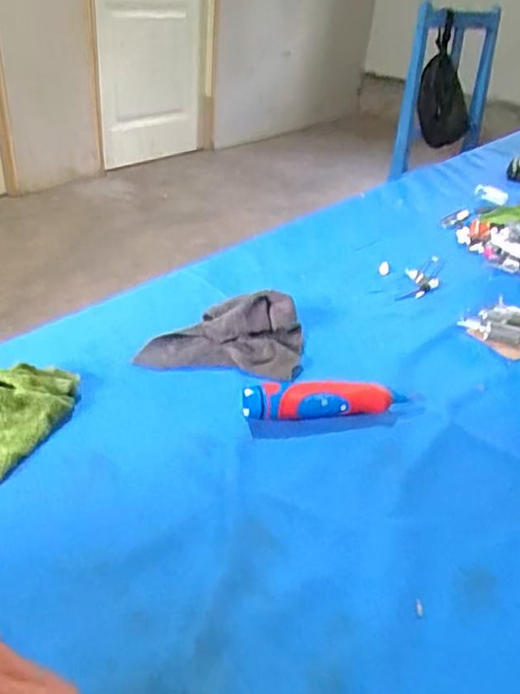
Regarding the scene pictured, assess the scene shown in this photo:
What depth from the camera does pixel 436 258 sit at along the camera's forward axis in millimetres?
802

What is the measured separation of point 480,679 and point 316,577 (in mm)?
109

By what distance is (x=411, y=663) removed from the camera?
1.122 ft

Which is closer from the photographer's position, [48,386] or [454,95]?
[48,386]

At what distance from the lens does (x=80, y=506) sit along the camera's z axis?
427mm

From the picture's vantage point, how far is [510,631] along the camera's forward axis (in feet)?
1.189

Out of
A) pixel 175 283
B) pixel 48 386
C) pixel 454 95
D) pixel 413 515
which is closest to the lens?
pixel 413 515

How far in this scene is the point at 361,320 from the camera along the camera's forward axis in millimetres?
665

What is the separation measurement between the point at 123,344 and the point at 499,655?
1.311 feet

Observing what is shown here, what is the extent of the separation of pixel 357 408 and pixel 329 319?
15.9cm

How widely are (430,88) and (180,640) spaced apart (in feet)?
5.634

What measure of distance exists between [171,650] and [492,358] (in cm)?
43.5

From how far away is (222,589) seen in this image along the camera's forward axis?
0.375 m

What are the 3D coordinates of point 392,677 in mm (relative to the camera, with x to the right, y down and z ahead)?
(74, 185, 335)

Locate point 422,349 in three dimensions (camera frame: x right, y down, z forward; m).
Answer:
(0.169, 0.002, 0.622)

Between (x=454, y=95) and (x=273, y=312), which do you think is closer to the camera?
(x=273, y=312)

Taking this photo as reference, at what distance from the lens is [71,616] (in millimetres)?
359

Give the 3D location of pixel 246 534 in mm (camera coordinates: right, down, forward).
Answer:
(-9, 128, 410)

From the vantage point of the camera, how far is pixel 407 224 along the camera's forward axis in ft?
2.863

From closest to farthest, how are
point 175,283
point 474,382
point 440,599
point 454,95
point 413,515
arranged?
point 440,599 → point 413,515 → point 474,382 → point 175,283 → point 454,95

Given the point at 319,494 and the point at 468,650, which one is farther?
the point at 319,494

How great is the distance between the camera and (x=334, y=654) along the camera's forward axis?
0.344m

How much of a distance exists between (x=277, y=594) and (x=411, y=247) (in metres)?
0.566
